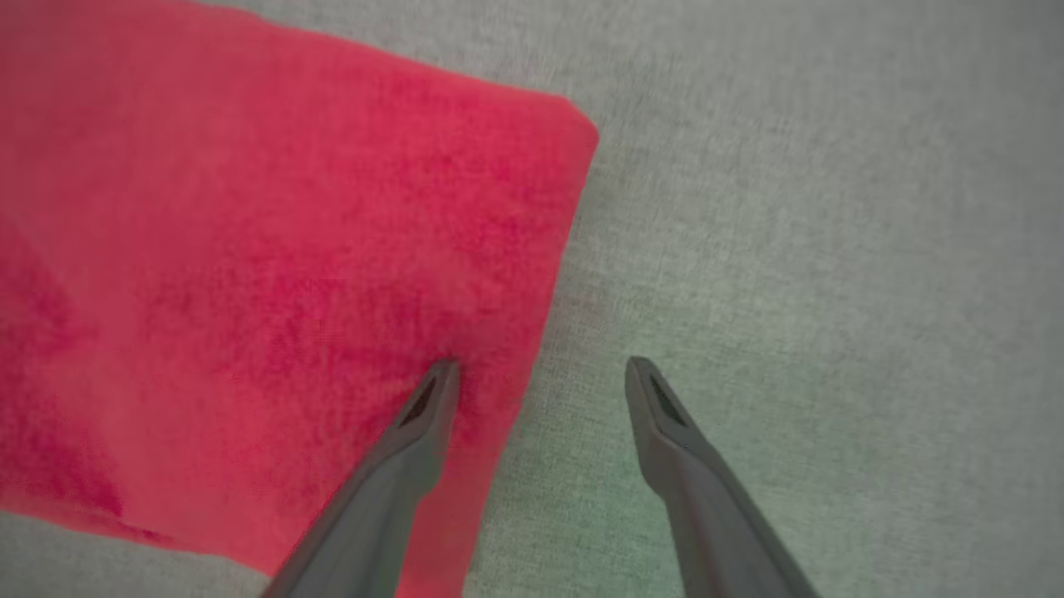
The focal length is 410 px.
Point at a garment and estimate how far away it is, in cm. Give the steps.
Location: (289, 198)
Endpoints: (188, 549), (308, 32)
Size in the image = √((308 - 188)² + (549 - 32)²) = 531 px
Real size ≈ 14.3 cm
Depth = focal length · real size / size in the image = 410 · 14.3 / 531 = 11.0 cm
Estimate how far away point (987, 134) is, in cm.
13.7
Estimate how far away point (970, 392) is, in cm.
12.7
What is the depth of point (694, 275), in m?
0.123
